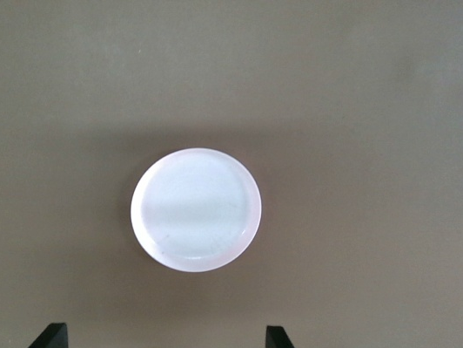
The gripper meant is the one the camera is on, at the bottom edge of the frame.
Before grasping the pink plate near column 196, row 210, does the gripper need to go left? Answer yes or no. No
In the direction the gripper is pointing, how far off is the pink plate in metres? 0.331 meters
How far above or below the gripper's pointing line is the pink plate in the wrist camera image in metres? Up: 0.022 meters
